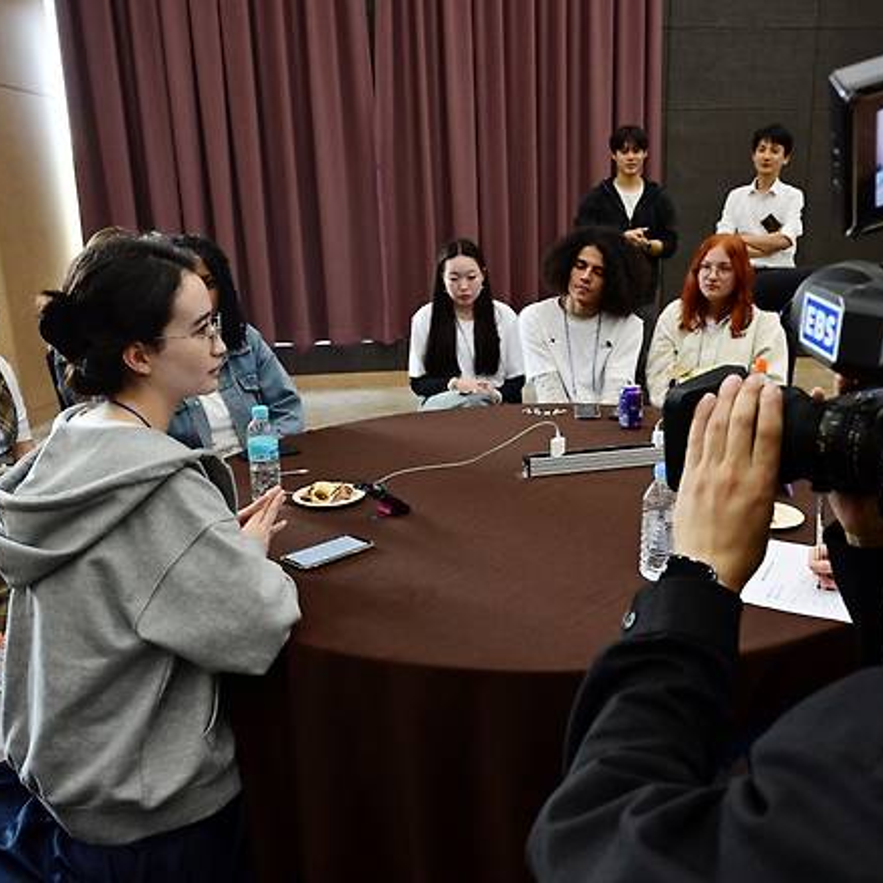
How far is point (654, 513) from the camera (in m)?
1.511
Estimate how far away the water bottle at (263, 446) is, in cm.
193.0
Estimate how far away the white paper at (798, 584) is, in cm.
136.9
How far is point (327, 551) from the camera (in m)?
1.519
